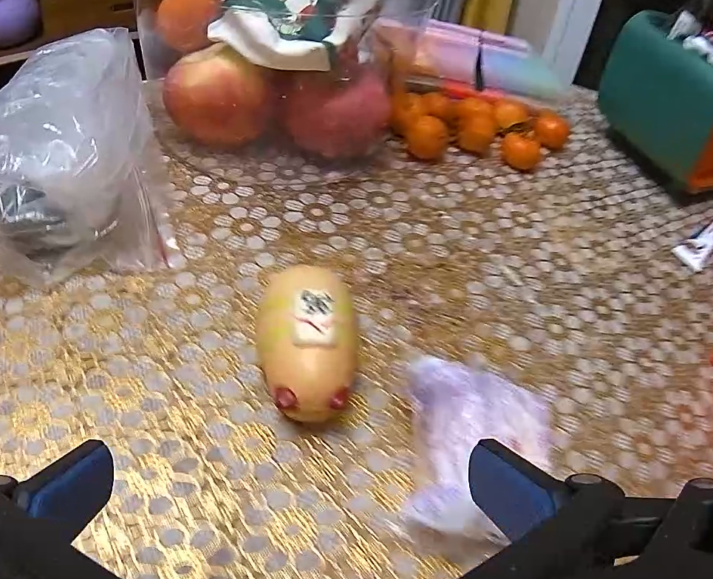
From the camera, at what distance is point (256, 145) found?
38.7 cm

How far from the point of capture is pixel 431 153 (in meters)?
0.42

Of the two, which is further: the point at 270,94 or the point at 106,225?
the point at 270,94

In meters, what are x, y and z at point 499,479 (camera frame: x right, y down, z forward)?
(0.036, 0.045, 0.126)

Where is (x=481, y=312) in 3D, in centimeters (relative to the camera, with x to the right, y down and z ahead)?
(7.6, 1.4, 32.9)

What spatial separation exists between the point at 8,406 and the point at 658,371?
1.255 feet

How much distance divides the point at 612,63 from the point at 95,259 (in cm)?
50.3

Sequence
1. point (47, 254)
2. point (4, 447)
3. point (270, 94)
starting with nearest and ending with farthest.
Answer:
point (4, 447)
point (47, 254)
point (270, 94)

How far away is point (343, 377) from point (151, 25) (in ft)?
0.88

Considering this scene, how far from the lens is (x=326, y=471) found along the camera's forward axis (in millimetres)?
242

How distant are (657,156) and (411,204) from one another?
281 millimetres

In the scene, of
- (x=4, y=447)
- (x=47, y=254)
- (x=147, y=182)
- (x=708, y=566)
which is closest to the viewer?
(x=708, y=566)

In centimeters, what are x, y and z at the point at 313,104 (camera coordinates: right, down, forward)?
(-2.7, -12.7, 36.5)

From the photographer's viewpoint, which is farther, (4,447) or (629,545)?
(4,447)

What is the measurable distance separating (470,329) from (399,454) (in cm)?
9.6

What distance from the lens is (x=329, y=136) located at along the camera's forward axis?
14.81 inches

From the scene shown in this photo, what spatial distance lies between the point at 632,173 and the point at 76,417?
0.53 meters

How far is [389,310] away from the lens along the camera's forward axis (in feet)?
1.04

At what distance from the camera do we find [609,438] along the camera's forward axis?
28.2cm

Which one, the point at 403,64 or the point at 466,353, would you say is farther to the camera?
the point at 403,64

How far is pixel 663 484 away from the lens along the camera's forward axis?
0.27 meters

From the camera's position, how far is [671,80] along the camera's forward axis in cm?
43.2

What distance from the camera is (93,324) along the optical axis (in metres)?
0.27
